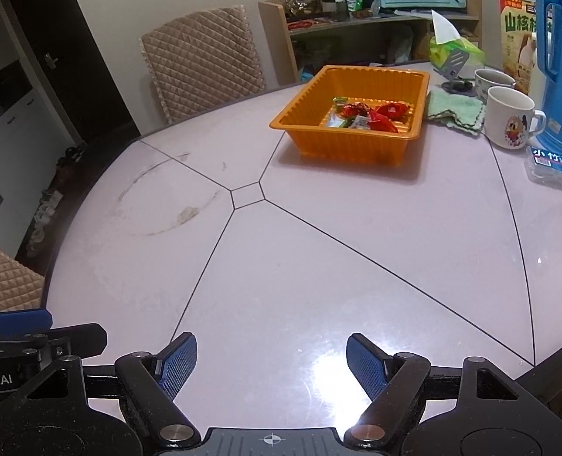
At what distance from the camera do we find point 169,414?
0.193 feet

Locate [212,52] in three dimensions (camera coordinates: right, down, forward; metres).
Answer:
(-0.259, -0.699, 1.135)

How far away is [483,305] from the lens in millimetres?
280

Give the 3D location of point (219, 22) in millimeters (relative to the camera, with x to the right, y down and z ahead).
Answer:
(-229, -803, 1067)

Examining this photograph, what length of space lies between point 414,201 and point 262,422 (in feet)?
1.034

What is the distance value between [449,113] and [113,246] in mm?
597

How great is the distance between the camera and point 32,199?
2.019 metres

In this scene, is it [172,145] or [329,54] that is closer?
[172,145]

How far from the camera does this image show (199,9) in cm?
117.8

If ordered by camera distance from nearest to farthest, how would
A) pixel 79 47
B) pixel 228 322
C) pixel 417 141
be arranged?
1. pixel 228 322
2. pixel 417 141
3. pixel 79 47

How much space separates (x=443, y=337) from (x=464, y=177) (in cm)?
25.1

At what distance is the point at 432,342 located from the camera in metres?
0.270

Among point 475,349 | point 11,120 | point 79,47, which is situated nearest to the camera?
point 475,349

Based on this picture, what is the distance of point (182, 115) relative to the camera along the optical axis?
49.84 inches

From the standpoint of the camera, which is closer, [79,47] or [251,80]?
[251,80]

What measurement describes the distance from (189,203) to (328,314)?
287mm

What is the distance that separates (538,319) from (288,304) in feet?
0.901

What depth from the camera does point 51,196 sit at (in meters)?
2.165

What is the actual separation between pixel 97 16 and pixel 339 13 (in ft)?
3.381

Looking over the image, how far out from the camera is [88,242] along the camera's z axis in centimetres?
48.9

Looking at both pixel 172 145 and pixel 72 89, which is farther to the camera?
pixel 72 89

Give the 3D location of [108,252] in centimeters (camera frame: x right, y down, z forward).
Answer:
(-26.8, 3.4, 45.8)

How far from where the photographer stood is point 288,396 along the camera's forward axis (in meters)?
0.264
